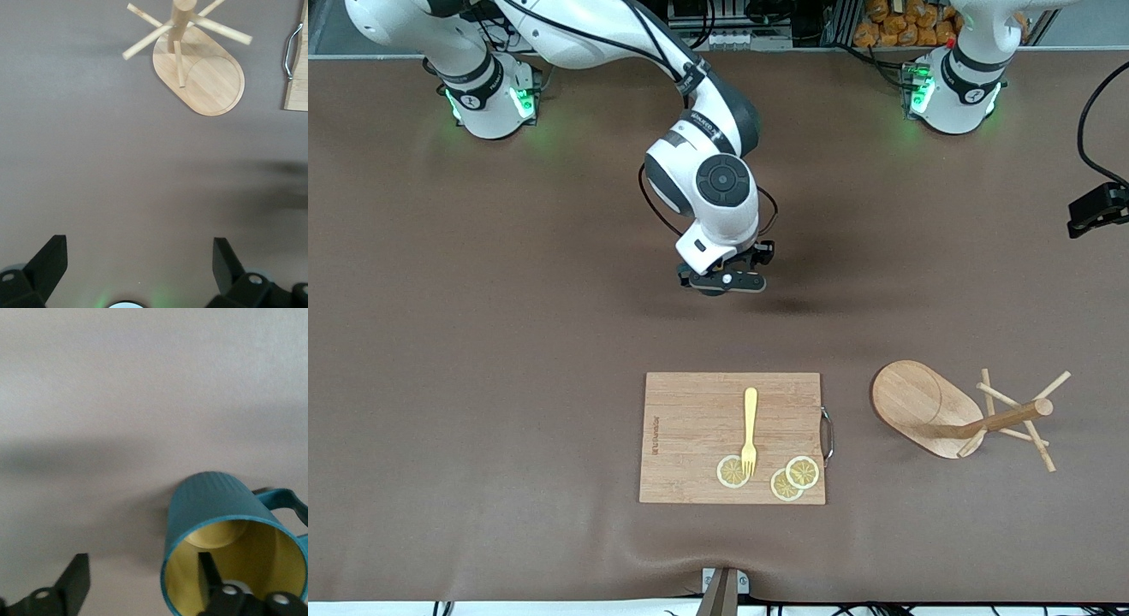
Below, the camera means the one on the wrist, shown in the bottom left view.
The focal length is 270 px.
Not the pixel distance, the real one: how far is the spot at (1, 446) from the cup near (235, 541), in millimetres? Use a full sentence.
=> A string stretched from the spot at (1, 446) to the cup near (235, 541) would measure 216 mm.
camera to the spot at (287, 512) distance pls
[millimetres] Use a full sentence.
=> Seen from the camera, the spot at (287, 512) lies at a depth of 224 mm.
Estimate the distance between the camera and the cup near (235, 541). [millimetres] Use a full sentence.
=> Looking through the camera, the cup near (235, 541) is about 220 mm away.
